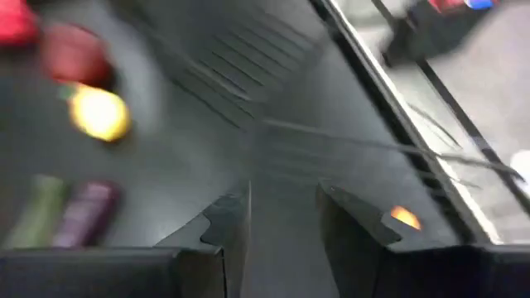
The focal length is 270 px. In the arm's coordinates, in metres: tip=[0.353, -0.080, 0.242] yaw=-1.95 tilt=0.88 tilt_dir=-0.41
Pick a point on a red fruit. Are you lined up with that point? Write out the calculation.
Red fruit: at (74, 55)
Spot straight below the gripper: (264, 266)
Offset right in the picture ≈ -0.267 m
Offset up in the picture ≈ 0.257 m
Picture right, in the arm's axes = (cos(yaw), sin(yaw)) = (cos(-1.95), sin(-1.95)) = (-0.370, -0.929)
Picture up, in the arm's axes = (-sin(yaw), cos(yaw)) = (0.929, -0.370)
Move = offset right * picture right + offset up * picture up = -0.267 * (-0.370, -0.929) + 0.257 * (0.929, -0.370) = (0.338, 0.153) m
New position = tip + move = (0.353, -0.080) + (0.338, 0.153) = (0.691, 0.073) m
Distance to move = sqrt(0.338^2 + 0.153^2) = 0.371 m
Lined up (within 0.02 m)? 0.371 >= 0.02, so no
